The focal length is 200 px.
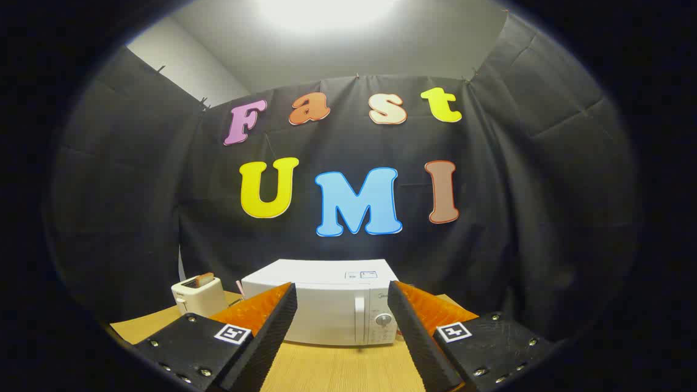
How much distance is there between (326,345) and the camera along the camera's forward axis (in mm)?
398

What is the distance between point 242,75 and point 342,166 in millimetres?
2388

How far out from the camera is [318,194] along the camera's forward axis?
0.82 metres

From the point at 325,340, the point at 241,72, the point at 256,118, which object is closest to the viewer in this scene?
the point at 325,340

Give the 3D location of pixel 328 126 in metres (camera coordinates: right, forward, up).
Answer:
(-0.092, 0.887, 0.379)

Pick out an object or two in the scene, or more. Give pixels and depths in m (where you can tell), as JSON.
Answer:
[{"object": "closed white microwave", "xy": [326, 308], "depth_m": 0.381}, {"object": "wooden counter", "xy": [340, 375]}, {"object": "toaster", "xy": [199, 295], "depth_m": 0.414}]

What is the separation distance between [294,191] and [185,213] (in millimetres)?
691

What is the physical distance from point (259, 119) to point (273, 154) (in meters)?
0.30

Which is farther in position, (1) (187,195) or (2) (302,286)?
(1) (187,195)

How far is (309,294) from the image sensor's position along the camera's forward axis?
1.272 ft

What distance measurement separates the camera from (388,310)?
0.38 m

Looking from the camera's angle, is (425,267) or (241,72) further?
(241,72)

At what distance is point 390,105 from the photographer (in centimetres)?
87.2

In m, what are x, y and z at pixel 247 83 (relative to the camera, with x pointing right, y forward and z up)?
(-1.343, 2.036, 1.764)

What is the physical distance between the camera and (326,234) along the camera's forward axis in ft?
2.57

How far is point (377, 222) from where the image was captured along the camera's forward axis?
0.76 metres

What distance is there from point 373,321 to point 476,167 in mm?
789

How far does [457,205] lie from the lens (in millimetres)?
735
